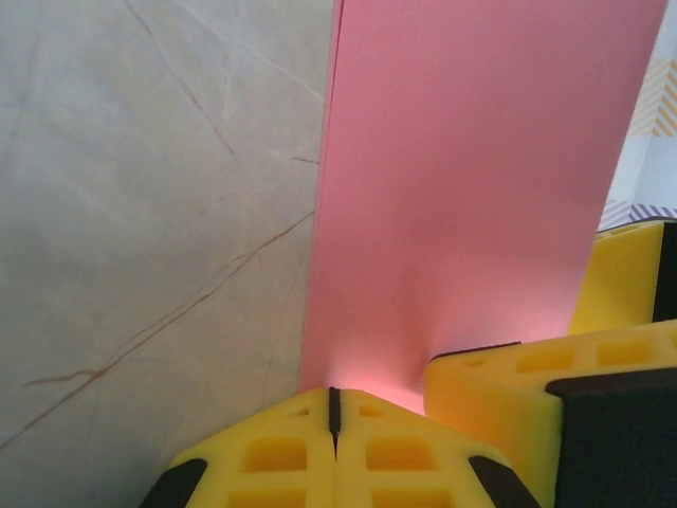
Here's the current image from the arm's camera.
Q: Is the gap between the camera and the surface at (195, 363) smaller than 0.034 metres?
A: No.
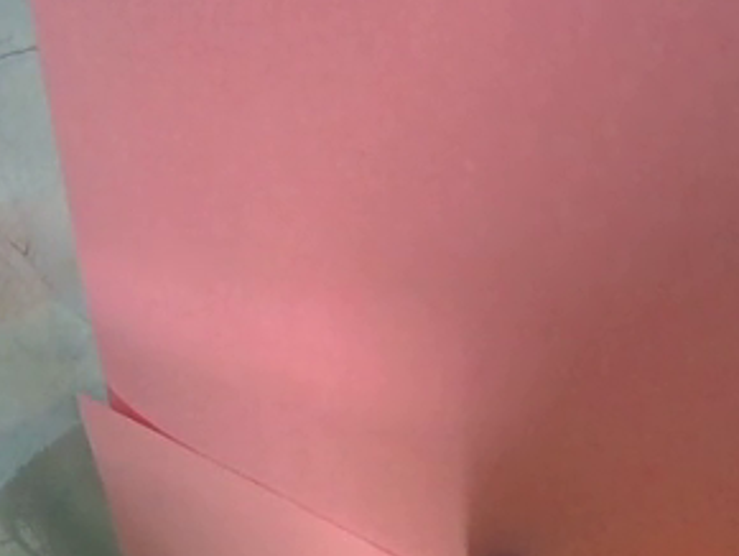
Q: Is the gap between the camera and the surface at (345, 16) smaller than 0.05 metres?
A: No.
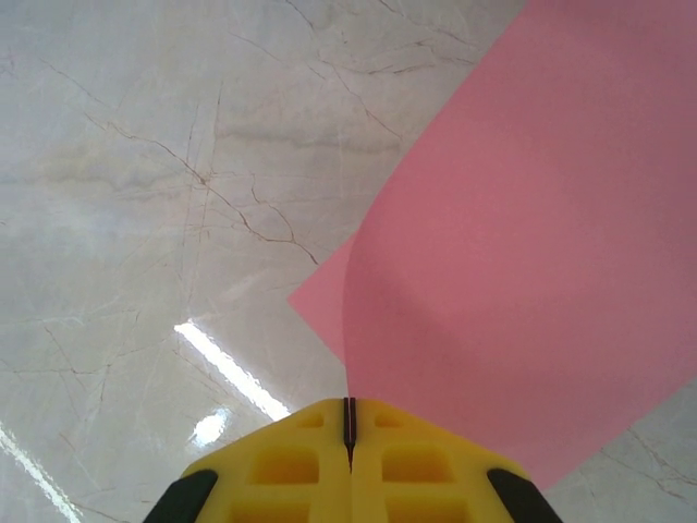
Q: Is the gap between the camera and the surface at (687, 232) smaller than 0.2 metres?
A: Yes.
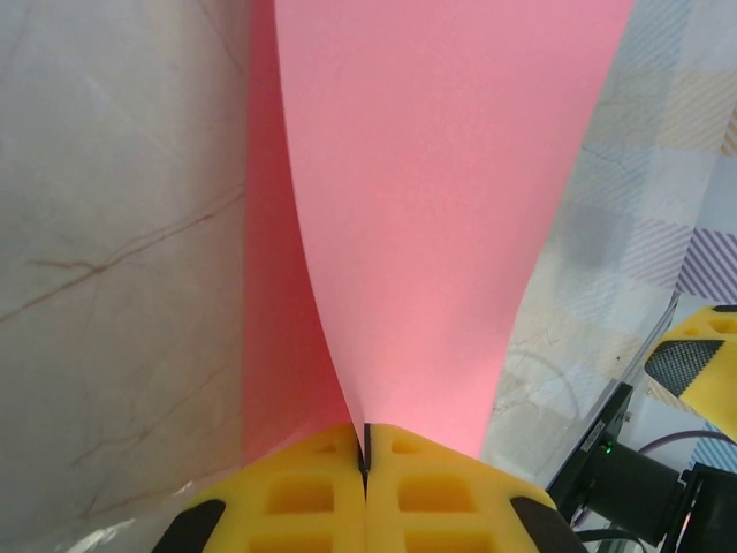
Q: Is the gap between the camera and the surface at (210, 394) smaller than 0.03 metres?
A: No.
